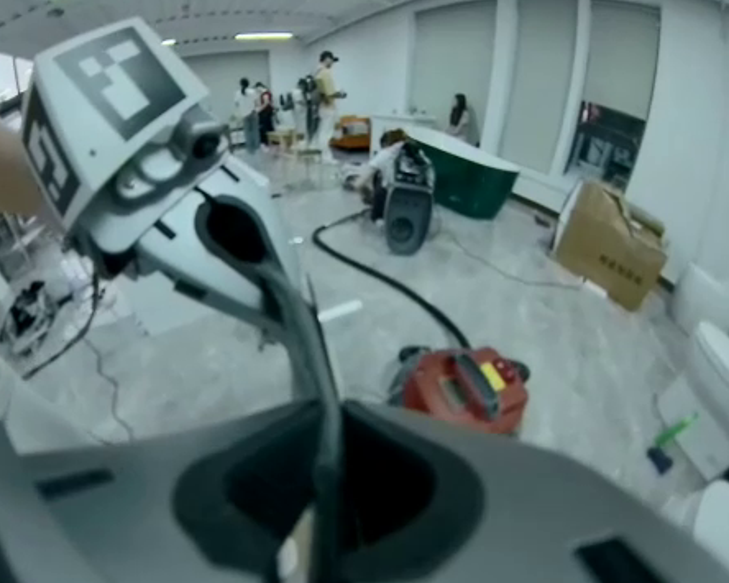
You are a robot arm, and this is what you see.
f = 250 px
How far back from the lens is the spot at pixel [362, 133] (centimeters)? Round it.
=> Roughly 424 cm.
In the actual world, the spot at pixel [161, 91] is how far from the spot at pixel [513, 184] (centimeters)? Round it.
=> Roughly 255 cm.
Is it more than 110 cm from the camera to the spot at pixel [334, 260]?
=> Yes.
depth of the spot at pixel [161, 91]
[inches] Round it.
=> Roughly 3 in.
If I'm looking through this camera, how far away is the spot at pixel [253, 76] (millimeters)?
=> Roughly 4650 mm.
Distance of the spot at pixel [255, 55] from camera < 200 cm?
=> No.
